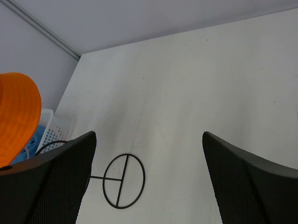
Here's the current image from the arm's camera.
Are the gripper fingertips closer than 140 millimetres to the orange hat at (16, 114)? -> no
